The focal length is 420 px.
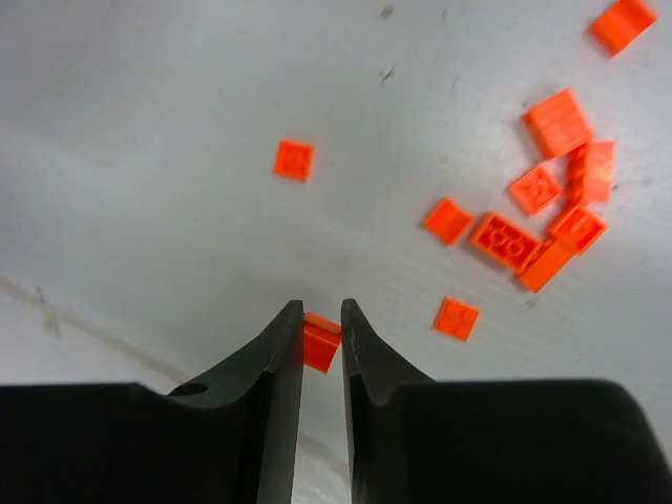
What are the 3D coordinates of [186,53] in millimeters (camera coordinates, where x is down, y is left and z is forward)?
(-97, 73, 198)

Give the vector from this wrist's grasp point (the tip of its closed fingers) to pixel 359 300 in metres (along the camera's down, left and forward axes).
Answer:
(0.002, -0.015, 0.048)

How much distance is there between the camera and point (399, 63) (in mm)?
183

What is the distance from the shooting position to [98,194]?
0.700 feet

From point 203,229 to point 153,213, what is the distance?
2.8cm

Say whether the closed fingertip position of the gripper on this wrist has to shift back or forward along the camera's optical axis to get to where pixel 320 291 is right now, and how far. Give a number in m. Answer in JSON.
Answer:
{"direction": "forward", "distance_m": 0.051}

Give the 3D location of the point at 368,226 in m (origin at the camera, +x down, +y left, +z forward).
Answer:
(-0.013, -0.014, 0.193)

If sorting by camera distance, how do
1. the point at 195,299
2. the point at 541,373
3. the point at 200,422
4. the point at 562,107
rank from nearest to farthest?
the point at 200,422 → the point at 562,107 → the point at 541,373 → the point at 195,299

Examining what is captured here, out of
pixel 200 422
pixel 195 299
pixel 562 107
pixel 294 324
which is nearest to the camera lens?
pixel 200 422

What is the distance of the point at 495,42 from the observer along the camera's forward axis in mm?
176

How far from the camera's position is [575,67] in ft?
0.563

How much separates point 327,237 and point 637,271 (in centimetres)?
13.7

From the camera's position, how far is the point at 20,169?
0.718ft

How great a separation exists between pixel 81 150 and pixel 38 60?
5.1 cm

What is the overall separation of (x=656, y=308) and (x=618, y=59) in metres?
0.106

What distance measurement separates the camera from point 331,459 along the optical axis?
207 millimetres

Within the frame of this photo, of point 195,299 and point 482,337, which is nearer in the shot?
point 482,337

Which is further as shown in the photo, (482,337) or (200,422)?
(482,337)

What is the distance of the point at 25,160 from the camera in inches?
8.58

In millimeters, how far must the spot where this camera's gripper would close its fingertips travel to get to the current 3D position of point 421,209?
70

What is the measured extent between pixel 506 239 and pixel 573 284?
3.8 cm

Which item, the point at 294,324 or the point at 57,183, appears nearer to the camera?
the point at 294,324

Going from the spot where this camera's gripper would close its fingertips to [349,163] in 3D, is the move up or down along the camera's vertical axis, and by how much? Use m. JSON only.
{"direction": "up", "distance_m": 0.061}

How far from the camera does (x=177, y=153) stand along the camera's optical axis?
0.669 ft

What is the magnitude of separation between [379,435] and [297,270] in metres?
0.157

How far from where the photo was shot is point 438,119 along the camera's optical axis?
0.183 meters

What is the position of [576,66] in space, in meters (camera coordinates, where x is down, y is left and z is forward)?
(-0.079, -0.100, 0.171)
